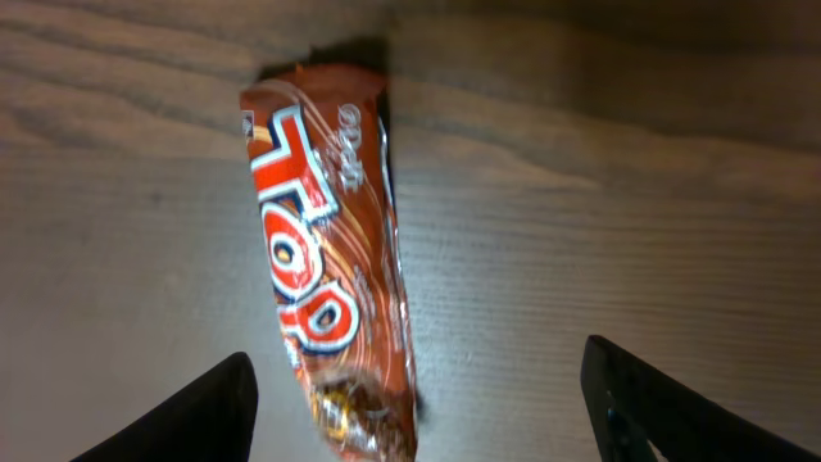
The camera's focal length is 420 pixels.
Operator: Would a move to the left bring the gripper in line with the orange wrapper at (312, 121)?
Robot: Yes.
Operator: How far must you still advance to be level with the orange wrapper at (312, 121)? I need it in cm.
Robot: 5 cm in the pointing direction.
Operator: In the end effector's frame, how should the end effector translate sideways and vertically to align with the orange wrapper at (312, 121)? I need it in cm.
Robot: Move the gripper 3 cm to the left and 5 cm up.
